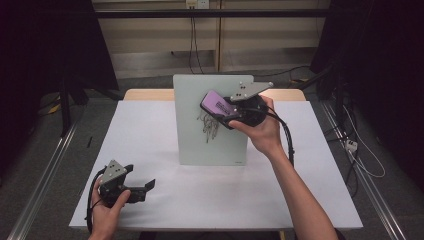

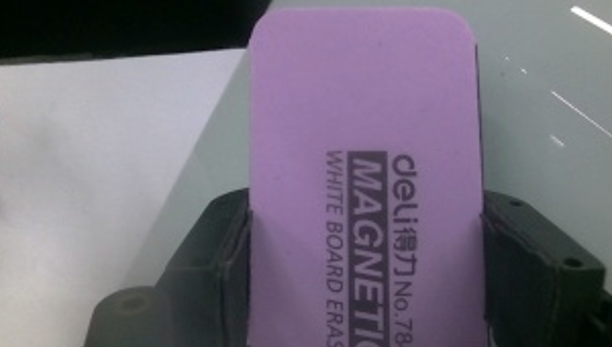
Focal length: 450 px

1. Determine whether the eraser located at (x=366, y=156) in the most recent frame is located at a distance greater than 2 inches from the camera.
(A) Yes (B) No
A
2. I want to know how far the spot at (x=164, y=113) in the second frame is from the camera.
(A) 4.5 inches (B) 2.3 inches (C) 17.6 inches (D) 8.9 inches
C
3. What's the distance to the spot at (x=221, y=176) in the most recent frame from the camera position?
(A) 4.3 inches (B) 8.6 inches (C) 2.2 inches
B
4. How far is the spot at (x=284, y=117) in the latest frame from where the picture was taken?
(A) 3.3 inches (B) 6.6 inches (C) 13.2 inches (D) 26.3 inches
A
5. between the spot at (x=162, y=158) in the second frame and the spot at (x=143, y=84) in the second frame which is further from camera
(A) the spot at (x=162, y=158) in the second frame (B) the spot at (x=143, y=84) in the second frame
B
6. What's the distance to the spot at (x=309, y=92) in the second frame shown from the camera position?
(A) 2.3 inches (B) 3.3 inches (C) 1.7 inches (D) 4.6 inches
B
